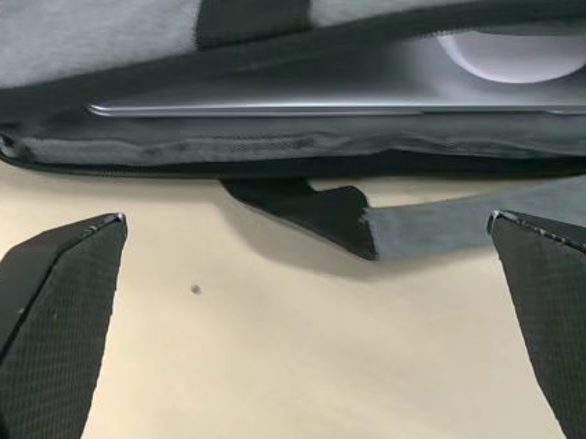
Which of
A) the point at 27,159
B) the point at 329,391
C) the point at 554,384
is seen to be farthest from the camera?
the point at 27,159

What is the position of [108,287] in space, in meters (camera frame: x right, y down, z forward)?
(-0.031, 0.011, 0.091)

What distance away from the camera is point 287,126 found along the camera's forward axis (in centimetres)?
20.2

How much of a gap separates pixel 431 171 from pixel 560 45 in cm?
6.5

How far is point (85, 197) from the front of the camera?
0.222 m

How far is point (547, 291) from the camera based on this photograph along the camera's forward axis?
0.085 meters

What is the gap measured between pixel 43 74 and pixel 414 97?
132 millimetres

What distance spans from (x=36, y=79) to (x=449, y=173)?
154 millimetres

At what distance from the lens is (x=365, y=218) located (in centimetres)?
19.1

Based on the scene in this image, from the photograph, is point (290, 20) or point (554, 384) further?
point (290, 20)

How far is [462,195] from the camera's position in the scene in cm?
20.6

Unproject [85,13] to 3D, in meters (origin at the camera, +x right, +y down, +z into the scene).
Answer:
(-0.079, -0.079, 0.199)

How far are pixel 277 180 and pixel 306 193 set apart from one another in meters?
0.014

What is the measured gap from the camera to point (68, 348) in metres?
0.073

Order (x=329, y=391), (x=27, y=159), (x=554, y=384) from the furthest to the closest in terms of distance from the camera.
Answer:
(x=27, y=159) > (x=329, y=391) > (x=554, y=384)

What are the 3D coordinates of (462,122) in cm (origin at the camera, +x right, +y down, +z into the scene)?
(6.1, -3.5, 19.7)

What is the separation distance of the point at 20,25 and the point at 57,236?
0.167 meters

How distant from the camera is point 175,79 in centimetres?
17.4

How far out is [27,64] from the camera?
191 mm

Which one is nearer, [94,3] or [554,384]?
[554,384]

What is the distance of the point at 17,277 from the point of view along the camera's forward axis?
0.230 feet

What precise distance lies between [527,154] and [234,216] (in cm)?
11.1
